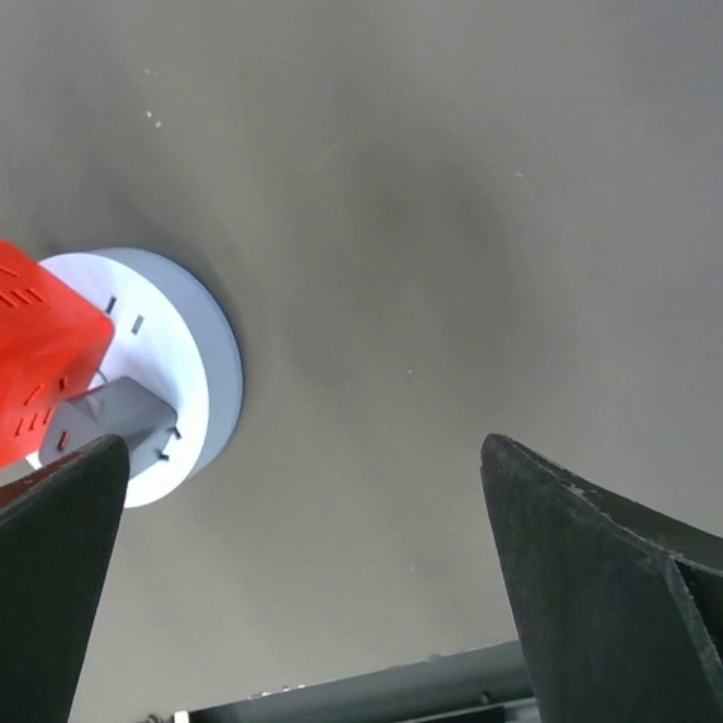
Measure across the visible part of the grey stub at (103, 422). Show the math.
True size ≈ 4.3 cm
Edges: (54, 416), (177, 433)
Size in pixels = sqrt((177 - 54)^2 + (433 - 416)^2) = 124 px
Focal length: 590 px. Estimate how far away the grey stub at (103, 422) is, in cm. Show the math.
Depth = focal length * true size / size in pixels = 590 * 4.3 / 124 = 20.5 cm
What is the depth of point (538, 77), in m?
0.180
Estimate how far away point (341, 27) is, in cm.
19.5
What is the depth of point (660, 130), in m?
0.173
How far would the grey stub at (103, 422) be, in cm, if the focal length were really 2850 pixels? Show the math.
Depth = focal length * true size / size in pixels = 2850 * 4.3 / 124 = 98.8 cm
